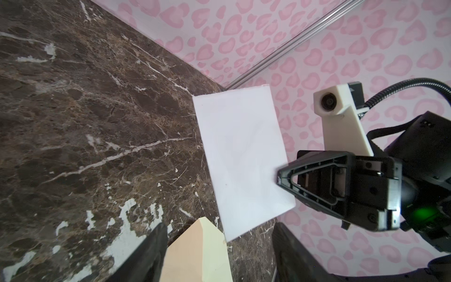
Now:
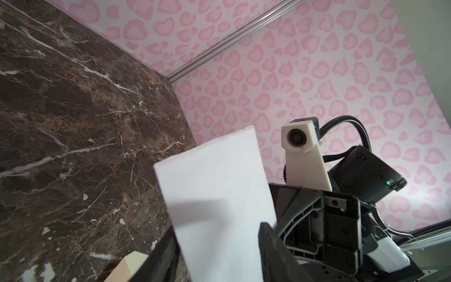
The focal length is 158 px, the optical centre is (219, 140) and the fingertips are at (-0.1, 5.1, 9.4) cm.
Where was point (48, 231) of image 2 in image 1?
[160, 185]
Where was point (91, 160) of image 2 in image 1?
[179, 147]
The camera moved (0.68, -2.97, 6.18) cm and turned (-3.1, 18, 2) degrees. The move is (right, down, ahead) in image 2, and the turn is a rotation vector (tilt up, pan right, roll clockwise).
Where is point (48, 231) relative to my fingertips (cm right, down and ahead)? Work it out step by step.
In image 1: (160, 185)
Lens distortion: small
Corrected for the turn = (160, 185) rotated by (3.1, -18, -2) degrees = (97, 187)
Shift in x = 97 - 48 = 49 px
Pixels from centre = 97 - 219 = -122 px
Depth = (focal length · move right - pixels from centre · move ahead) / shift = (158 · 0.68 - (-122) · 6.18) / 49 = (107.44 - (-753.96)) / 49 = 861.4 / 49 = 17.6 cm
Right of the camera ≈ -19.1 cm
Down from the camera ≈ 9.5 cm
Offset = (right, down, depth) - fingertips = (-19.1, 9.5, 17.6) - (-0.1, 5.1, 9.4) = (-19.0, 4.4, 8.2) cm
Is that point where the fingertips would close? no
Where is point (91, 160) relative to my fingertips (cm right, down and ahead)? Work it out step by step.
In image 1: (179, 147)
Lens distortion: small
Corrected for the turn = (179, 147) rotated by (3.1, -18, -2) degrees = (120, 141)
Shift in x = 120 - 91 = 29 px
Pixels from centre = 120 - 219 = -99 px
Depth = (focal length · move right - pixels from centre · move ahead) / shift = (158 · 0.68 - (-99) · 6.18) / 29 = (107.44 - (-611.82)) / 29 = 719.26 / 29 = 24.8 cm
Right of the camera = (x - centre x) · depth / focal length = (91 - 219) · 24.8 / 158 = -20.1 cm
Down from the camera = (y - centre y) · depth / focal length = (160 - 140) · 24.8 / 158 = 3.1 cm
Offset = (right, down, depth) - fingertips = (-20.1, 3.1, 24.8) - (-0.1, 5.1, 9.4) = (-20.0, -2.0, 15.4) cm
Is that point where the fingertips would close? no
